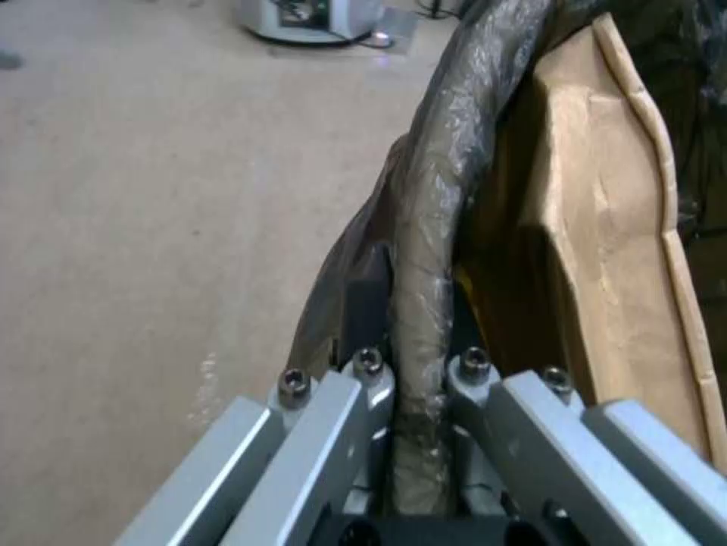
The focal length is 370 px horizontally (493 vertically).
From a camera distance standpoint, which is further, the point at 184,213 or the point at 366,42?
the point at 366,42

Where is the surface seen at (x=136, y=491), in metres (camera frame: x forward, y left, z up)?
(0.454, 0.280, -0.201)

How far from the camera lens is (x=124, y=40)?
120.9 cm

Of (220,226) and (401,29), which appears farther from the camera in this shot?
(401,29)

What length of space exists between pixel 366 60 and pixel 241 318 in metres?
0.91

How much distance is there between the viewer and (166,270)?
26.12 inches

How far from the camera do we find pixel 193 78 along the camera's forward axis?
1089 millimetres

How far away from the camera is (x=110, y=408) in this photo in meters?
0.51

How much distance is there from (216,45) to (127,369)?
98.5cm

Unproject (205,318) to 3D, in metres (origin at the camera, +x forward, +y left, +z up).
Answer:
(0.611, 0.259, -0.054)

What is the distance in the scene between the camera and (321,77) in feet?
3.80

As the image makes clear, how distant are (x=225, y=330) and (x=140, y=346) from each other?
0.13 metres

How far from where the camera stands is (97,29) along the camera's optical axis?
123.9 centimetres

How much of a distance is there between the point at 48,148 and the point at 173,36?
0.58 m

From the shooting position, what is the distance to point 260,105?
1.03 meters

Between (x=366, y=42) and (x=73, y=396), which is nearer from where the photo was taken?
(x=73, y=396)

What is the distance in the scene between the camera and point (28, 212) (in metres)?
0.71
